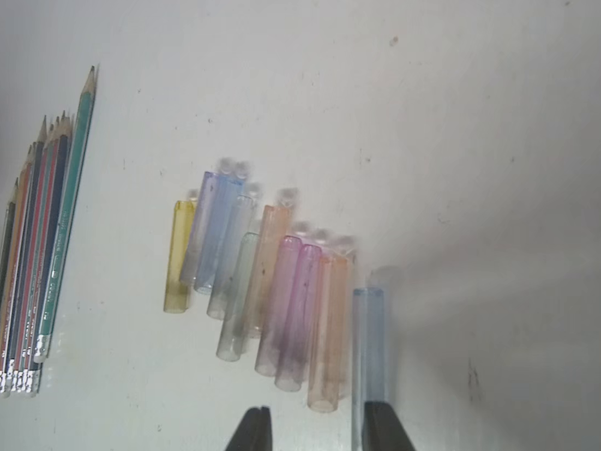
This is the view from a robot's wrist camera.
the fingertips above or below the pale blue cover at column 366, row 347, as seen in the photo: Below.
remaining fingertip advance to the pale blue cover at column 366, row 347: 2.6 cm.
